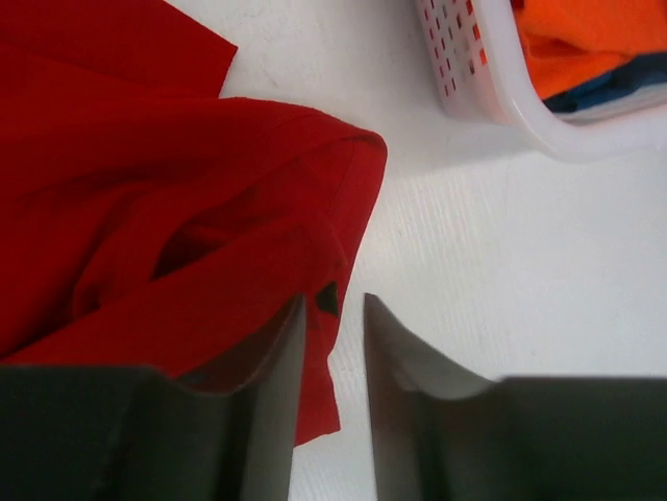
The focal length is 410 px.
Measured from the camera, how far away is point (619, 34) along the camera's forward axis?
0.177 meters

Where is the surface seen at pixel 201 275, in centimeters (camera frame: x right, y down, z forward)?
(-5.6, 0.8, 17.2)

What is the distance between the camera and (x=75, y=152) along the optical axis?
168 millimetres

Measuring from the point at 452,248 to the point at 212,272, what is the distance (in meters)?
0.149

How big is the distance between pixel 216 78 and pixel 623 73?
0.200 meters

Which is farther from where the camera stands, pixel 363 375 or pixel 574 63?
pixel 363 375

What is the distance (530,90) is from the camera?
5.49 inches

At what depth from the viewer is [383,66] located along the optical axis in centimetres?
23.3

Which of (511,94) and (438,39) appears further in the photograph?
(438,39)

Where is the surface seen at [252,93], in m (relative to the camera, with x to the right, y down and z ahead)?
(-0.044, -0.087, 0.218)

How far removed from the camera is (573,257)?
27.4 centimetres

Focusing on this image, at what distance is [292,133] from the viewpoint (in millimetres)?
189

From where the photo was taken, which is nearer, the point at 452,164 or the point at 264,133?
the point at 264,133

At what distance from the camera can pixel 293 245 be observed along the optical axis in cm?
18.3

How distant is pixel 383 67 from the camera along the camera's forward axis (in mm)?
233

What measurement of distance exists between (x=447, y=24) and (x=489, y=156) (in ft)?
0.291

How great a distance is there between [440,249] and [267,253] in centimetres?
11.8
